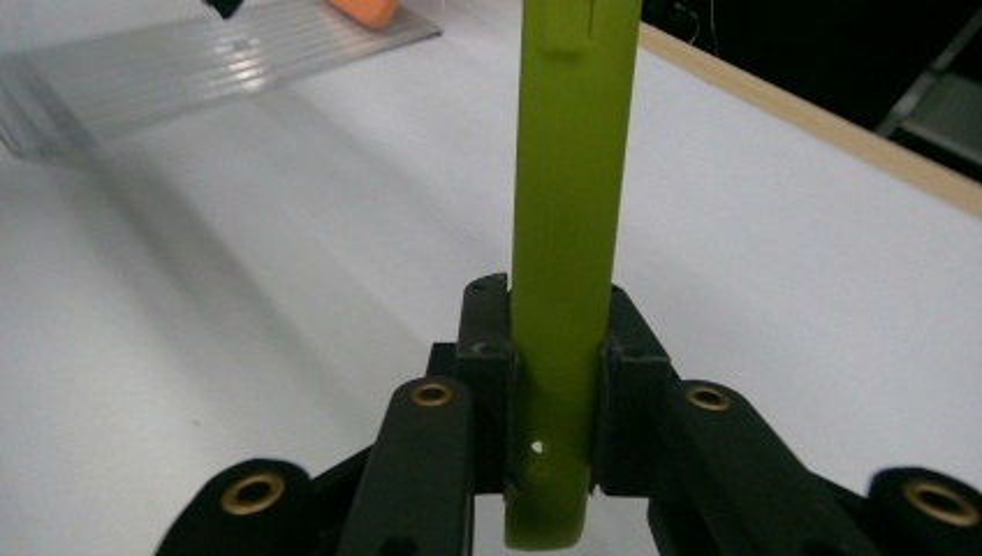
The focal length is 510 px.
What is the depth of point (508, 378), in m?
0.074
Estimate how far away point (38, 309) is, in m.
0.178
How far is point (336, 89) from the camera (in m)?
0.290
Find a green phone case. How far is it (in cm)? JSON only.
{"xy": [568, 232], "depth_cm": 7.2}
